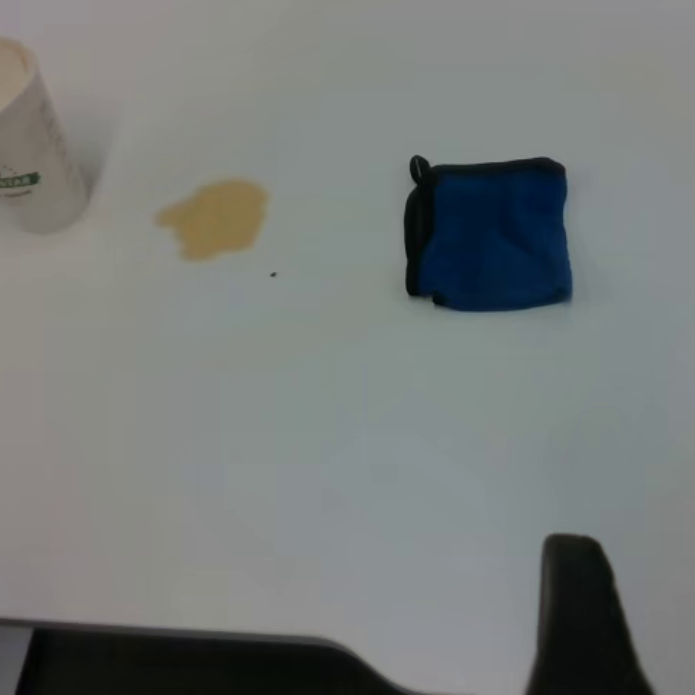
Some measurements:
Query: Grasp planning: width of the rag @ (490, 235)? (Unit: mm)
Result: 108 millimeters
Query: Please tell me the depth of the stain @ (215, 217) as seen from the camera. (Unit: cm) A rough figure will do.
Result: 64 centimeters
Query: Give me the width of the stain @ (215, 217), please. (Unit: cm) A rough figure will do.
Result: 8 centimeters
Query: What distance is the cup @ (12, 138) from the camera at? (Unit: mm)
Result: 554 millimeters
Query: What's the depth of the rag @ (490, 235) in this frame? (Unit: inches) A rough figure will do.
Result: 23 inches
